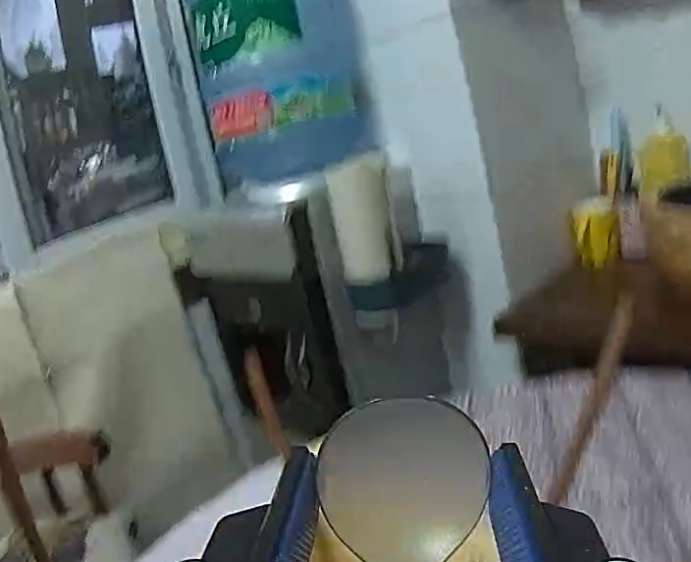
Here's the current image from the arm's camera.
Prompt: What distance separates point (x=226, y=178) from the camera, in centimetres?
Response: Around 120.9 centimetres.

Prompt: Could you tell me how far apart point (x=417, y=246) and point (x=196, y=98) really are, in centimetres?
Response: Roughly 54.6 centimetres.

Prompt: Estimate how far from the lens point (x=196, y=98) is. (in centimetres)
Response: About 115.8 centimetres.

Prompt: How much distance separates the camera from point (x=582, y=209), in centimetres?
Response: About 107.3 centimetres.

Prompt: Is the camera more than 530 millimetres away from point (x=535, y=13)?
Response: Yes

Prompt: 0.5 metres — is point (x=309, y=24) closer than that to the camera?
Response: No

